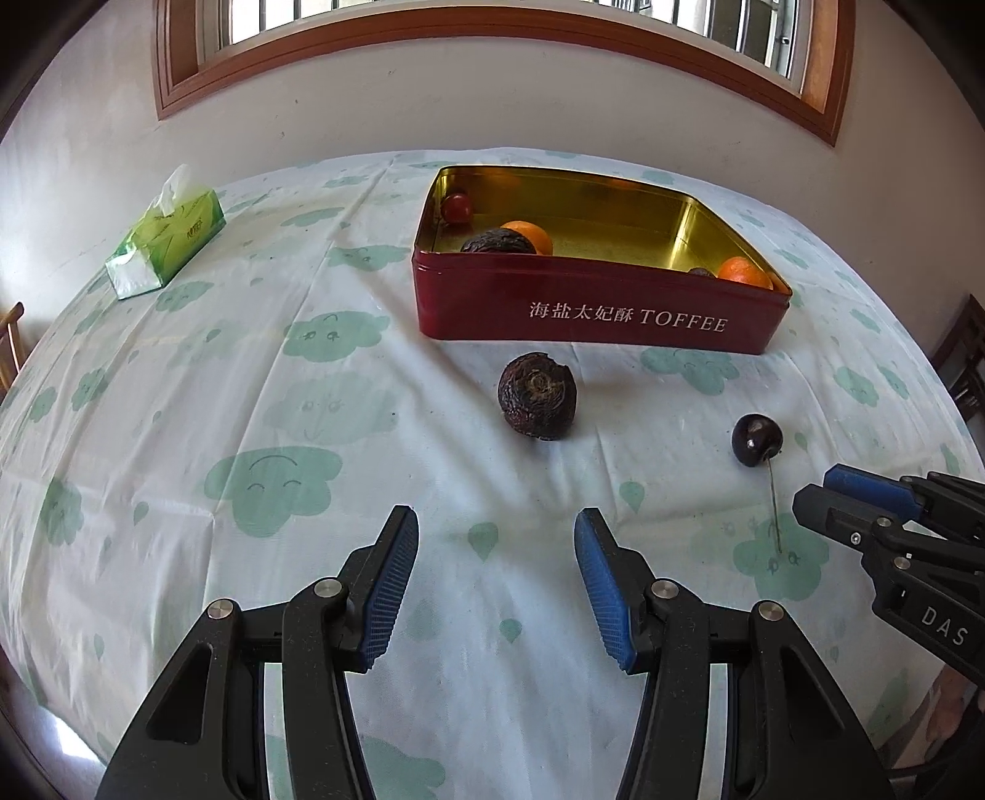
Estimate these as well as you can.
> The dark wrinkled round fruit at (537, 396) width?
(A) 3 cm (B) 7 cm (C) 2 cm (D) 14 cm
A
> If I'm looking through this camera, how far away is the small red tomato at (456, 207)?
(A) 43 cm (B) 28 cm
B
> Estimate the distance from the camera to the thin stem at (774, 504).
(A) 14 cm (B) 26 cm (C) 45 cm
A
> Tell me the distance from the viewpoint to the tabletop at (247, 400).
(A) 17 cm (B) 8 cm
A
